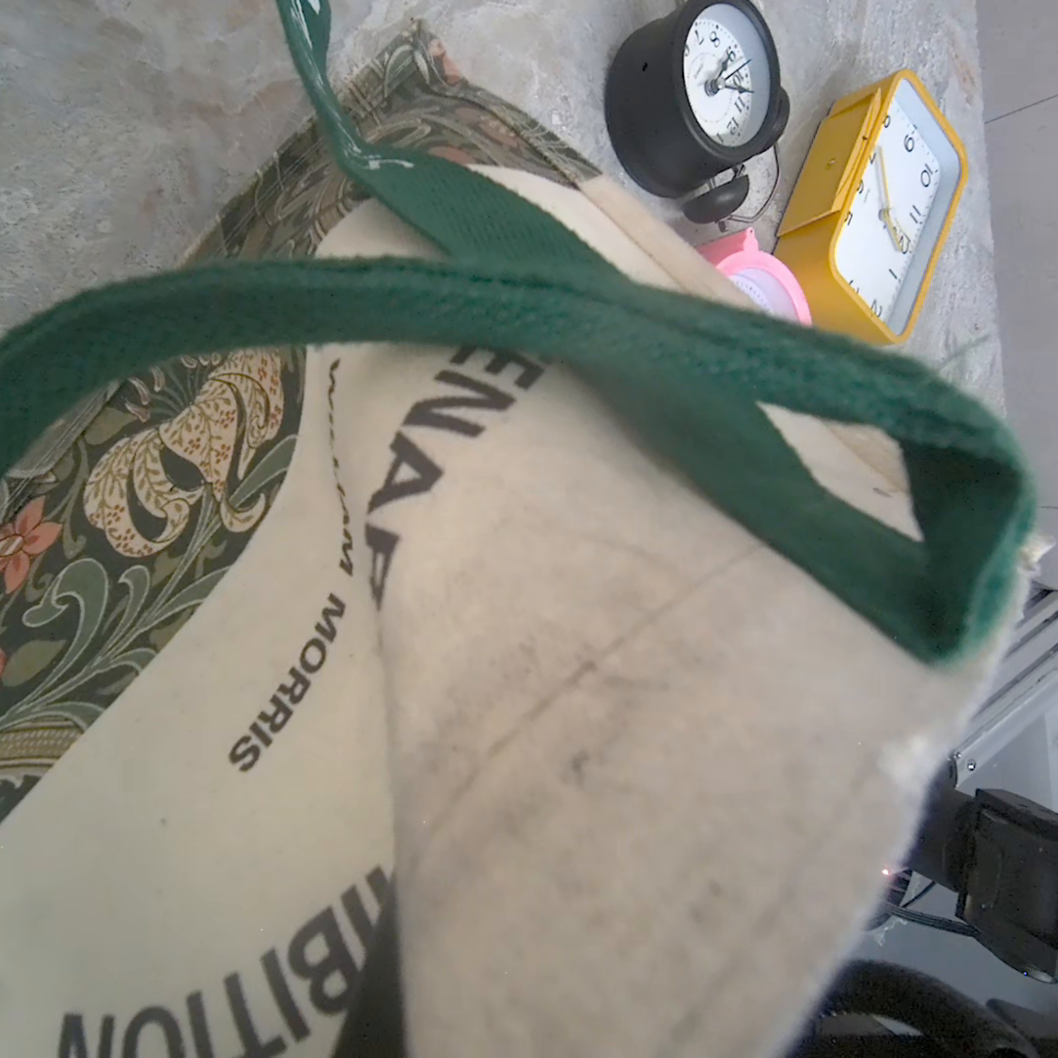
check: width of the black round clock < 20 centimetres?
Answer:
Yes
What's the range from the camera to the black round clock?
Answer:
36.0 centimetres
